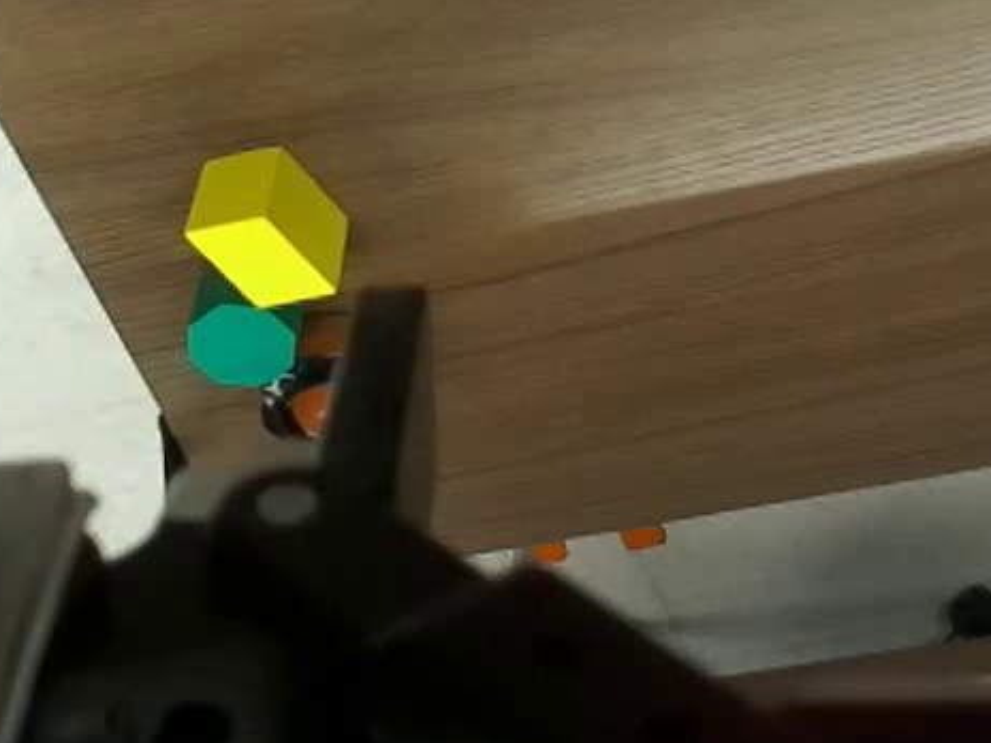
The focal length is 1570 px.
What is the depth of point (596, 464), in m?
0.625
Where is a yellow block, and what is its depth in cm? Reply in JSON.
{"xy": [265, 227], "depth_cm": 51.0}
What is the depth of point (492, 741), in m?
0.085
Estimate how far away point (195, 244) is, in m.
0.557
